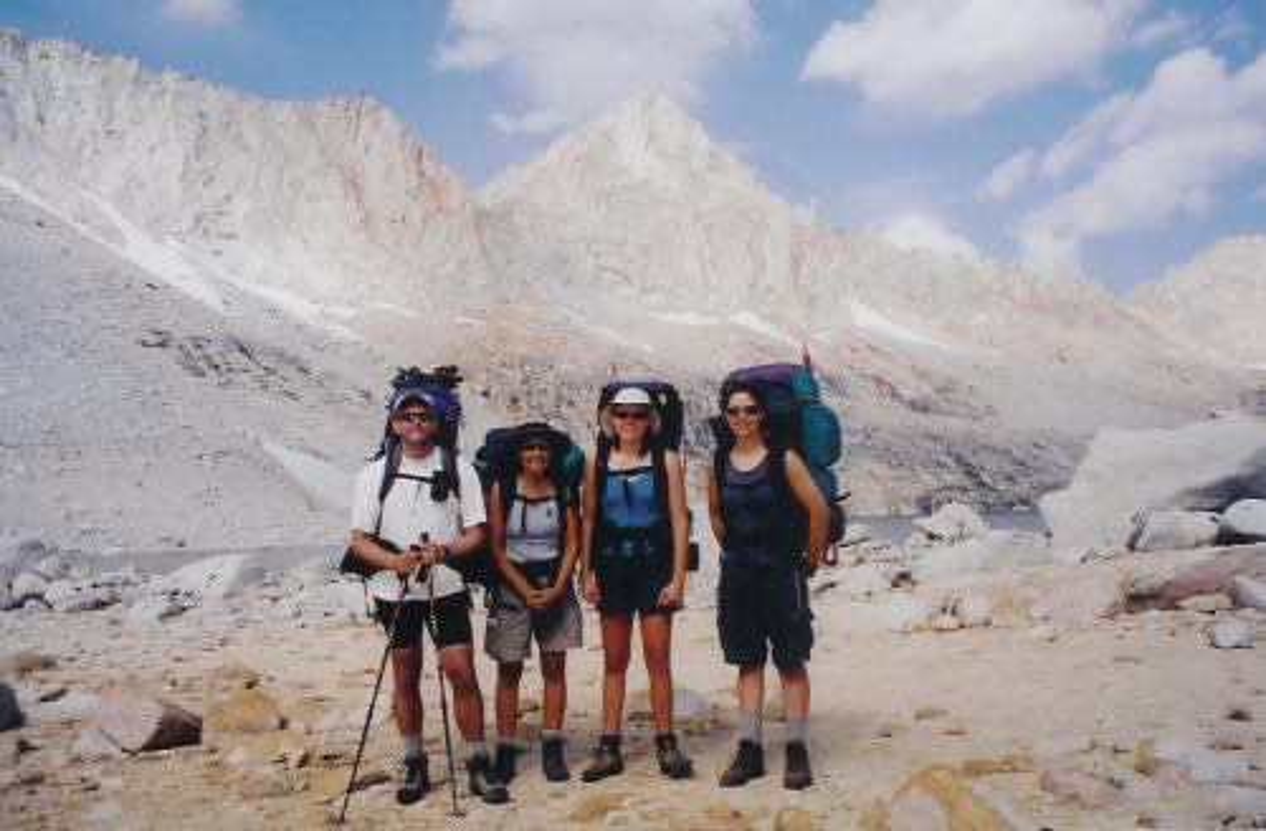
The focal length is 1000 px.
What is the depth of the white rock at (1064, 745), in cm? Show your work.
Edge pixels: (1032, 751), (1095, 739)
Physical span ~ 37.3 cm
Span in the image = sqrt((1095 - 1032)**2 + (751 - 739)**2) = 64 px
Depth = focal length * physical span / span in the image = 1000 * 37.3 / 64 = 582.8 cm
